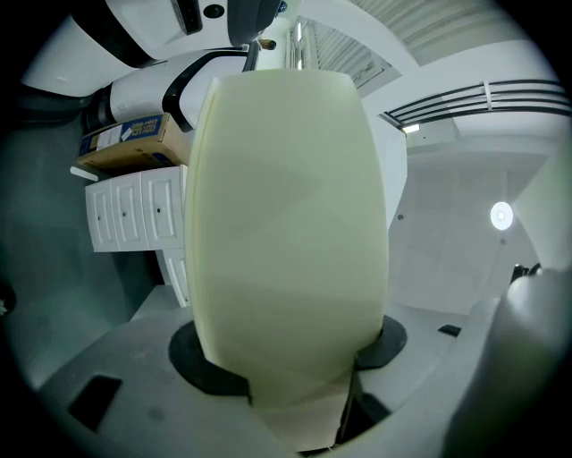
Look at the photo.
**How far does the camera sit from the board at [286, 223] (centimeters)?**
6.6 cm

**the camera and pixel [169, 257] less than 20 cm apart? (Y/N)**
N

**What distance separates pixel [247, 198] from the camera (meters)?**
0.064 m

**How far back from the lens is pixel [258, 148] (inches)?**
2.6 in

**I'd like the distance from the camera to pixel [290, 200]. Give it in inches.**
2.6 in

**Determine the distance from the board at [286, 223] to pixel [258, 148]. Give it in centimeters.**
4.3 cm

